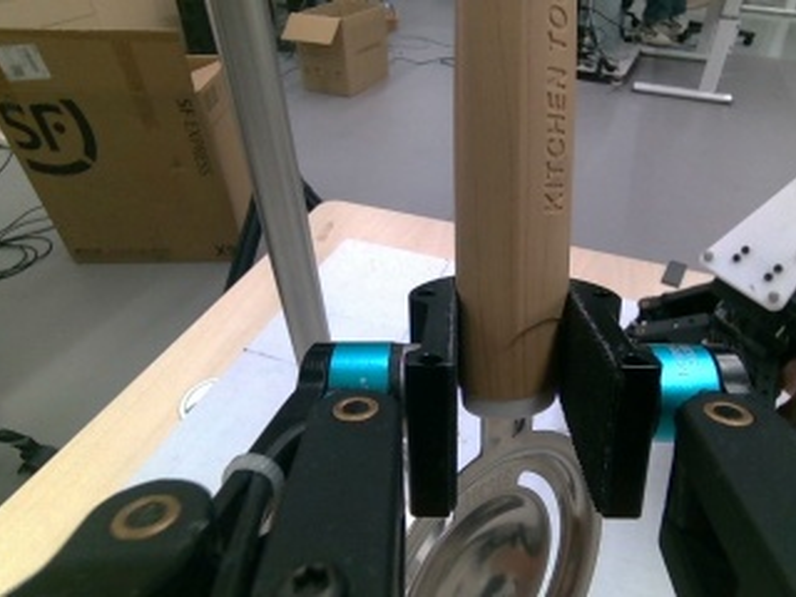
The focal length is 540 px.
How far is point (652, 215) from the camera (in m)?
1.884
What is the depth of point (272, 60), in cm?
17.7
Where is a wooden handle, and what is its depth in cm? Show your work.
Position in the image: (513, 60)
Opposite edges: (456, 208), (568, 208)
Size in pixels = 568 - 456 = 112 px
Actual size ≈ 2.0 cm
Distance from the camera = focal length · actual size / size in pixels = 540 · 2.0 / 112 = 9.6 cm
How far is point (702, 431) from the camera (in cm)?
6.6
